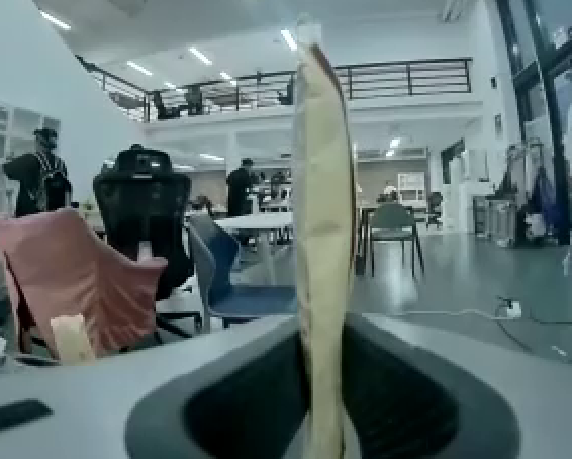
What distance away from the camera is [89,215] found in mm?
3861

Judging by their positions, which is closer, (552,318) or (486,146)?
(552,318)

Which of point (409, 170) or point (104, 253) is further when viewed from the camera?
point (409, 170)

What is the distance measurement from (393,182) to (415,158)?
2.404ft

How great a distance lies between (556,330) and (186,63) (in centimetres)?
817.5

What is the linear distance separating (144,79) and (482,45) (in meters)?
7.94

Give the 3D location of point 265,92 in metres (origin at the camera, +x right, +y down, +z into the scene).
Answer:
(-0.506, -3.004, 6.284)

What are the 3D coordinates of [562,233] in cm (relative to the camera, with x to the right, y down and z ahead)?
(357.8, 21.9, 307.6)

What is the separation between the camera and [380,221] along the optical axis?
2985 mm

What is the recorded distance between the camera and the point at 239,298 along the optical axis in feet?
4.82

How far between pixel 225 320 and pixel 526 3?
549.8 cm

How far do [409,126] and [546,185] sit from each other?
3.04 metres

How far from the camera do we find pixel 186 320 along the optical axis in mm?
2198

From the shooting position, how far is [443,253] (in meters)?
3.80

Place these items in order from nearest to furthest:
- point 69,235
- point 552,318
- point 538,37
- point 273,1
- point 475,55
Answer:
point 69,235, point 552,318, point 538,37, point 475,55, point 273,1

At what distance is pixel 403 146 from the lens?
6.17 m

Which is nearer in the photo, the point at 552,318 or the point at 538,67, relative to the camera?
the point at 552,318

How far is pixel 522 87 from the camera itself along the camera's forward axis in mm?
3651

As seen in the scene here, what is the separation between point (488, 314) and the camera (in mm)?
1828

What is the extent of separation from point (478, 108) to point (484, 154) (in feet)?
3.05

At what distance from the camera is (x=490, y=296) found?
6.995ft

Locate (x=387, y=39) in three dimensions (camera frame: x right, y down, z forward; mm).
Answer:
(2046, -3905, 5265)

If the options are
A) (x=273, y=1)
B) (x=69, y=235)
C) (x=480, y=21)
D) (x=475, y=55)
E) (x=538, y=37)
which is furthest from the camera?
(x=273, y=1)
